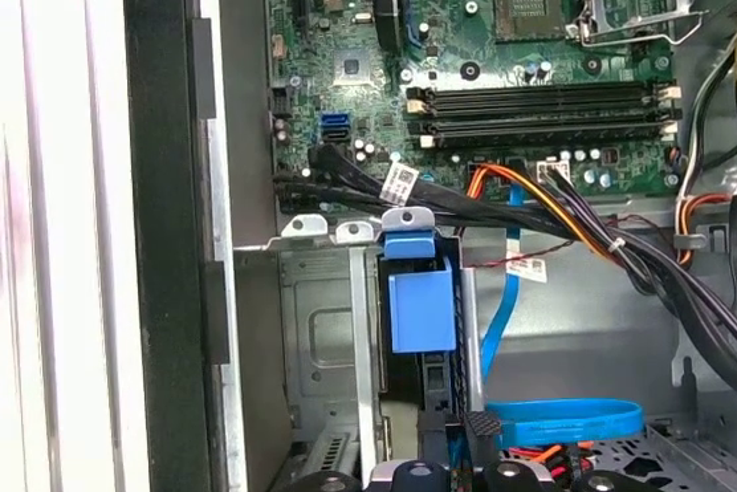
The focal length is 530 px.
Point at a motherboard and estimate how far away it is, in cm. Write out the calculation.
Pixel: (443, 41)
Edges: (269, 53), (671, 53)
Size in the image = 671 − 269 = 402 px
Actual size ≈ 24.4 cm
Depth = focal length × actual size / size in the image = 530 × 24.4 / 402 = 32.2 cm
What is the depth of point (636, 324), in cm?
33.5
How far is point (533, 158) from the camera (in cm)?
30.9
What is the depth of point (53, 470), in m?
0.33
